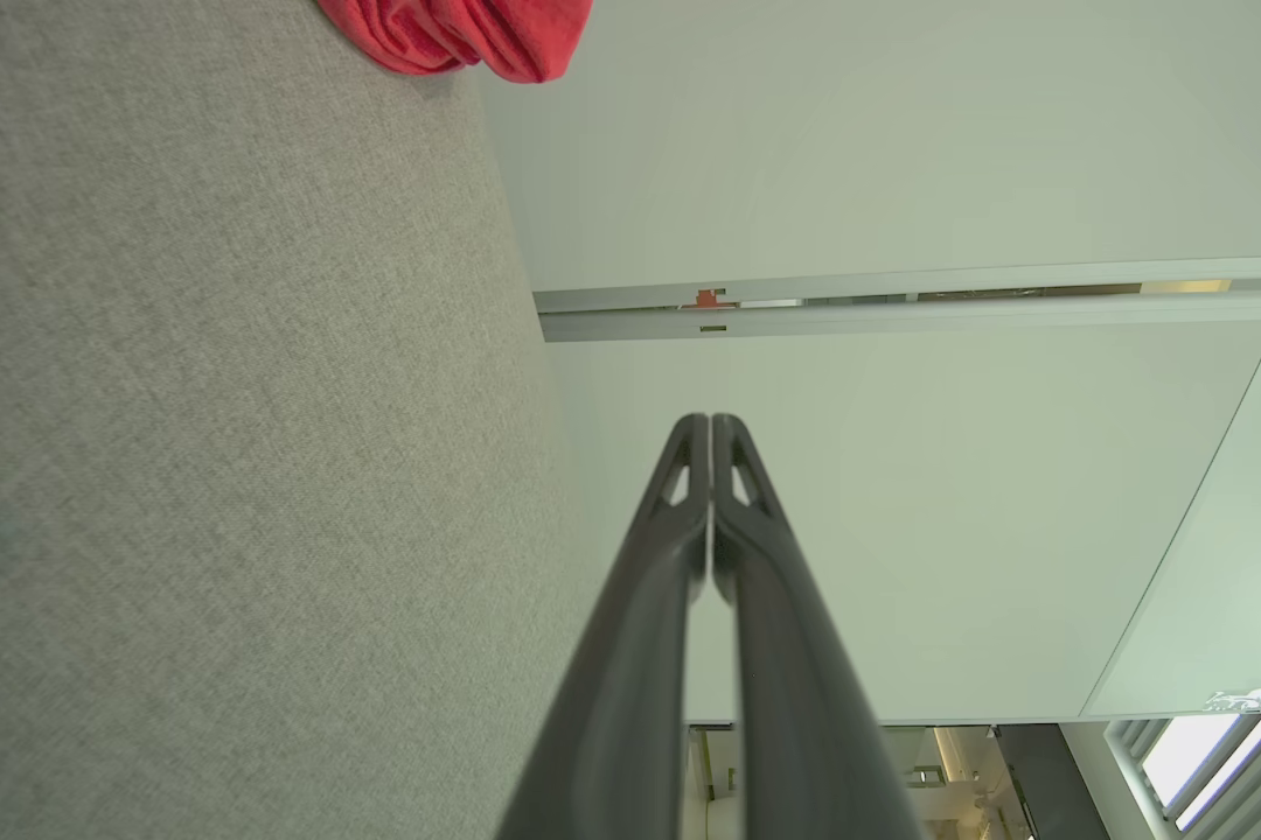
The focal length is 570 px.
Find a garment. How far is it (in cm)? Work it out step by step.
Position in the image: (429, 36)
Edge pixels: (353, 41), (577, 41)
Size in the image = 577 - 353 = 224 px
Actual size: about 9.3 cm
Distance = focal length * actual size / size in the image = 570 * 9.3 / 224 = 23.7 cm
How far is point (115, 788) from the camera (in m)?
0.129
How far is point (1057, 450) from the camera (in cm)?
84.4
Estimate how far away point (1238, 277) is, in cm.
67.2
